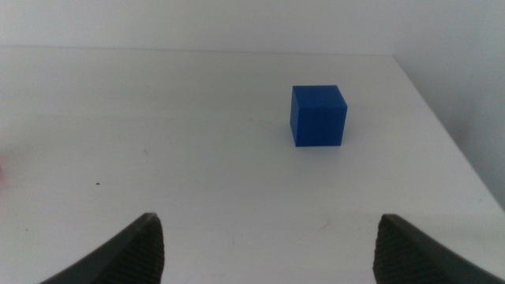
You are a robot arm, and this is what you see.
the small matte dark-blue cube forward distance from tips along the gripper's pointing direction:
10.4 inches.
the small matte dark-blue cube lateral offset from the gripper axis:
Right 2.5 inches.
